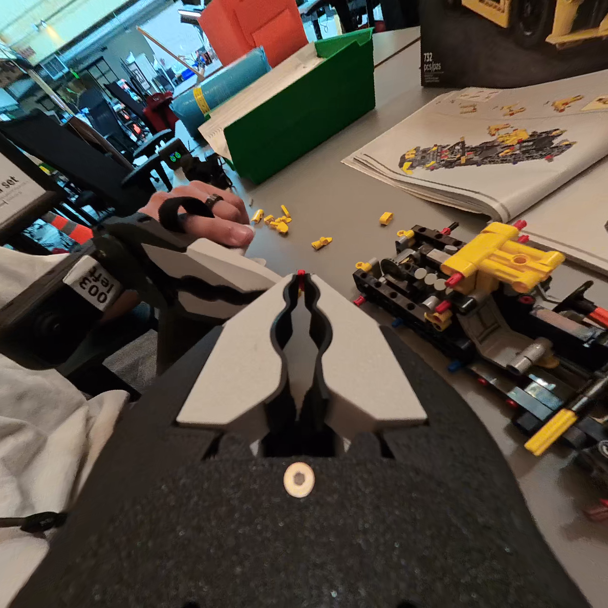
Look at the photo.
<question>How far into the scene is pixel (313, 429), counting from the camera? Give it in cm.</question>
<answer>~17.7 centimeters.</answer>
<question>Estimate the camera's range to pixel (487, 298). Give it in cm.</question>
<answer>~14.6 centimeters.</answer>
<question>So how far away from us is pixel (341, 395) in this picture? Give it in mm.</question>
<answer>~70 millimeters.</answer>
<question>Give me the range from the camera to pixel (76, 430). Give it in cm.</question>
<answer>~24.1 centimeters.</answer>
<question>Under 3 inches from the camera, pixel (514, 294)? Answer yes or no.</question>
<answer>No.</answer>
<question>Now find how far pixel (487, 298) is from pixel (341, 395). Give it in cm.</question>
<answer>~12.5 centimeters.</answer>
